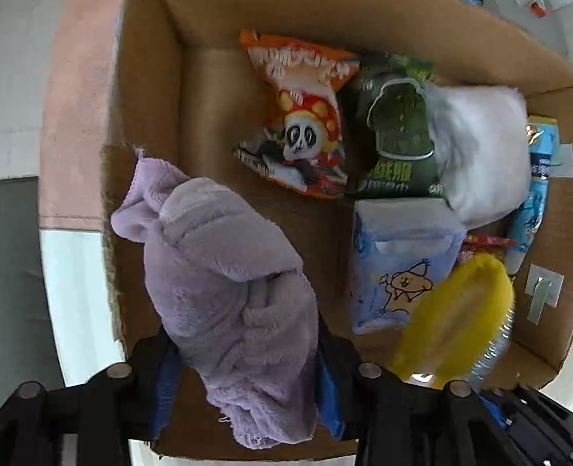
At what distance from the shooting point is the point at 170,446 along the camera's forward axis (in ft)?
0.437

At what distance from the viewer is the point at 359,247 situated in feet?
0.590

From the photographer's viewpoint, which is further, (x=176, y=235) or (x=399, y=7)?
(x=399, y=7)

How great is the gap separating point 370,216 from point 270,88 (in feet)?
0.321

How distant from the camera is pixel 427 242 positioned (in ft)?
0.582

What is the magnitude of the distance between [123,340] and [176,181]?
3.15 inches

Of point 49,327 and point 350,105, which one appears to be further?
point 49,327

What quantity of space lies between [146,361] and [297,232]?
6.43 inches

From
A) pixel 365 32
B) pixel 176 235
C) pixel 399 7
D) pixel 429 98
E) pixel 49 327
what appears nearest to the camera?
pixel 176 235

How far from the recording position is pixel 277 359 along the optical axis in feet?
0.278

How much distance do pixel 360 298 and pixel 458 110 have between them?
143mm

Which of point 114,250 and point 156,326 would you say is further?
point 156,326

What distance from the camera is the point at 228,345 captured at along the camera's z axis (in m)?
0.083

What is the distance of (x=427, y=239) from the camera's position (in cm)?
17.6

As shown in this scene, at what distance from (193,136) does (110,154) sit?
105mm

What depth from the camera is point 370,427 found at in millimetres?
60

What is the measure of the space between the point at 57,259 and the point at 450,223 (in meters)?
0.296

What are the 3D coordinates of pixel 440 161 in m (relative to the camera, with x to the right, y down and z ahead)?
(0.110, -0.049, 0.199)

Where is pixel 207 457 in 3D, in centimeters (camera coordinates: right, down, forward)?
(-3.7, 12.1, 13.3)

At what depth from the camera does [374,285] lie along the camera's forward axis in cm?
19.6

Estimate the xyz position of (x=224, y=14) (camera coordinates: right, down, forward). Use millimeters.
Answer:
(-32, -130, 151)

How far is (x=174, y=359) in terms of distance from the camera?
8.8 cm

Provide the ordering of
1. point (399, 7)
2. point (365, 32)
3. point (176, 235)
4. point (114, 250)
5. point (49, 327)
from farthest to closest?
point (49, 327) > point (365, 32) > point (399, 7) > point (114, 250) > point (176, 235)
